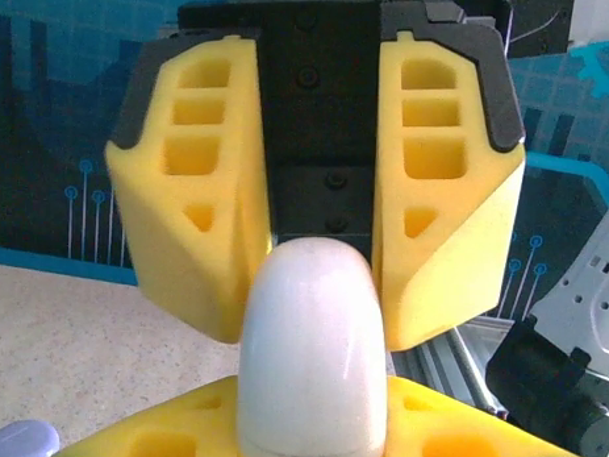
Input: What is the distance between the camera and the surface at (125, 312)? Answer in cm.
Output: Estimated at 59.8 cm.
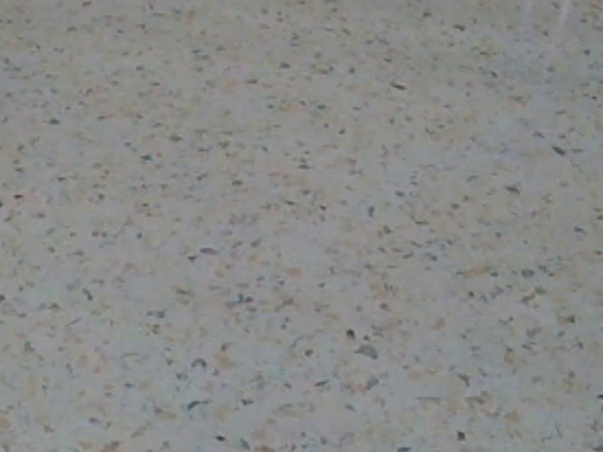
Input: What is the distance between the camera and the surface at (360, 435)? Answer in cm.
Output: Estimated at 20.3 cm.
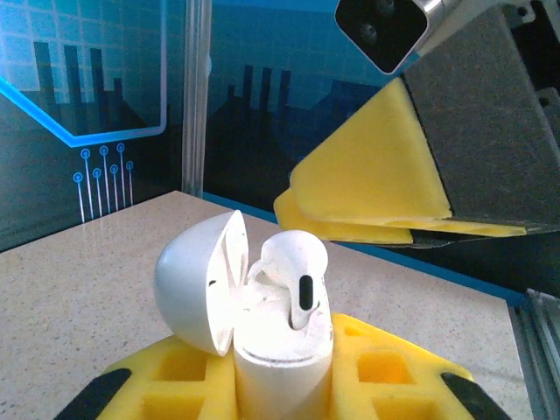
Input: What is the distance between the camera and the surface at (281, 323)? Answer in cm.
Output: Estimated at 7.0 cm.
